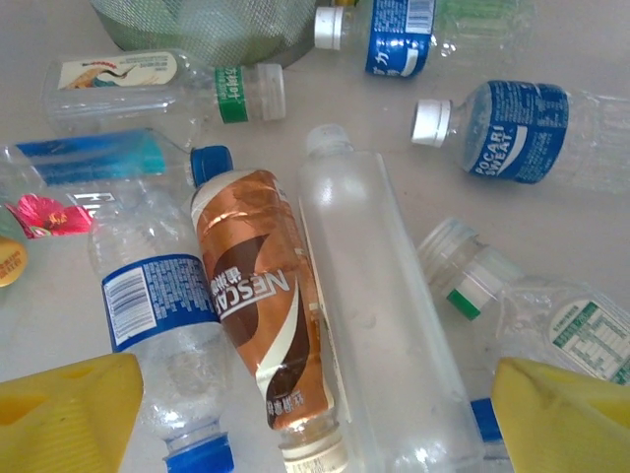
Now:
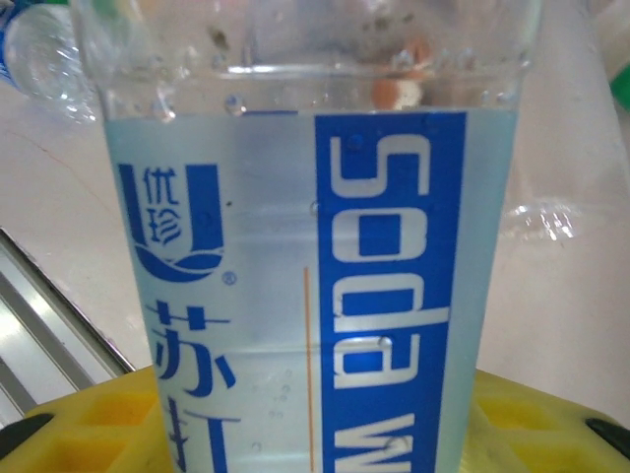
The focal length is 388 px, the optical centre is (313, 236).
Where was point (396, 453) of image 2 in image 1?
out of view
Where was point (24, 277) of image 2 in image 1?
out of view
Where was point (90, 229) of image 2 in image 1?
out of view
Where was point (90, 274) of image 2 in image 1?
out of view
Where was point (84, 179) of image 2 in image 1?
out of view
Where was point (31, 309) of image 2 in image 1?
out of view
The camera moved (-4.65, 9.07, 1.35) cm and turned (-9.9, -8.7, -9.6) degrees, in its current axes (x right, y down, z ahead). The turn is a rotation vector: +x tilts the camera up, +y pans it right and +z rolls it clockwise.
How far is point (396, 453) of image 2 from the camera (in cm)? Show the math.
In image 1: out of view, so can't triangulate
Depth ~ 5.4 cm
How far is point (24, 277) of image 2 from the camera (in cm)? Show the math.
In image 1: out of view, so can't triangulate
Depth ~ 23.3 cm
